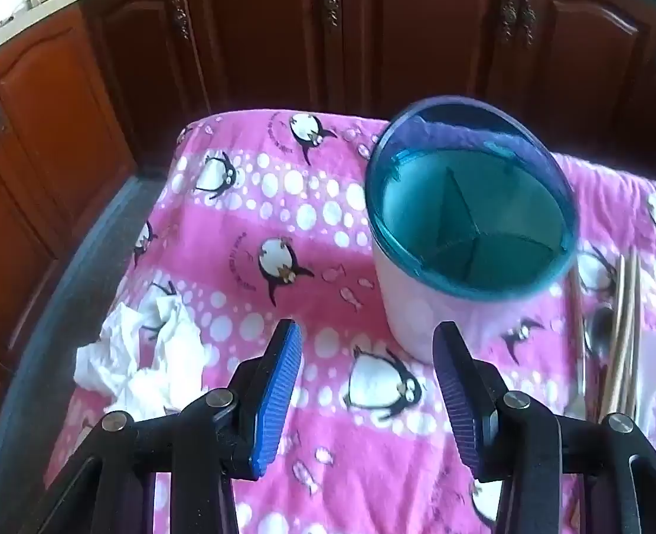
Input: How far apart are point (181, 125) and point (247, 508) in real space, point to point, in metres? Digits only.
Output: 1.093
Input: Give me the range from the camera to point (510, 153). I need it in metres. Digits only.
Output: 0.199
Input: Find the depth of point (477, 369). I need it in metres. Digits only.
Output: 0.088
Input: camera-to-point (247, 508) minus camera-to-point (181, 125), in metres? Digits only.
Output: -0.825
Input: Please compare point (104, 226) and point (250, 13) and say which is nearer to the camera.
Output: point (250, 13)
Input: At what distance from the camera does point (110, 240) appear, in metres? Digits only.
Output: 1.086
